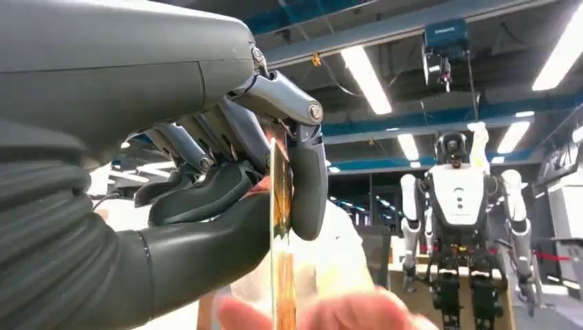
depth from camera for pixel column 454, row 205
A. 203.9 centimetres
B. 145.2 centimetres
B
